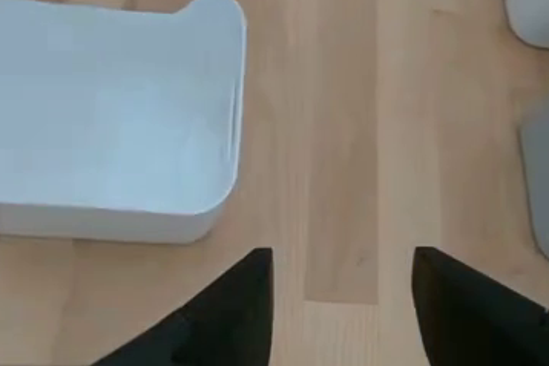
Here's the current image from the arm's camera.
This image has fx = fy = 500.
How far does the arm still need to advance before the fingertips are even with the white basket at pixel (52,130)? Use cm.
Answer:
21.3 cm
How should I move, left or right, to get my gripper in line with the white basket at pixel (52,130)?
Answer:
Left
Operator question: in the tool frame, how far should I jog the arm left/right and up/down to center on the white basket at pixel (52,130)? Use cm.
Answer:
16.3 cm left and 2.5 cm down
